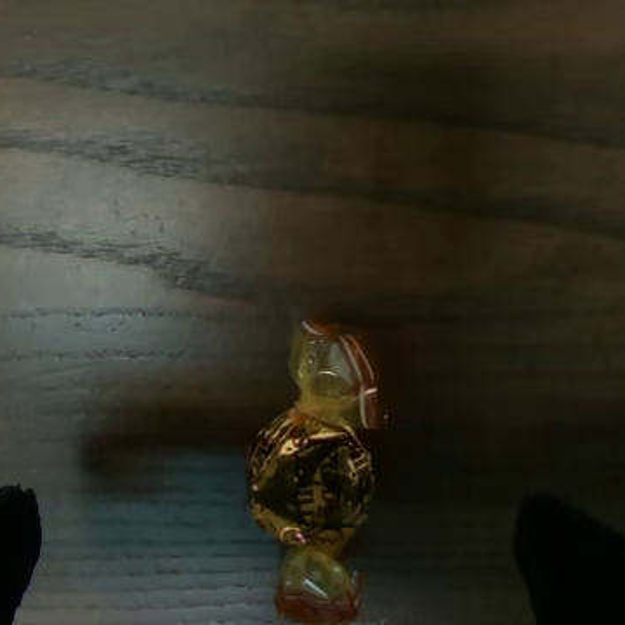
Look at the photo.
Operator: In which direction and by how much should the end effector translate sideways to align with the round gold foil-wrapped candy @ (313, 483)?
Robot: Right by 0.5 cm.
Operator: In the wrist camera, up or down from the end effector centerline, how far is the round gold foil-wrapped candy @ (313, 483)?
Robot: Up by 0.4 cm.
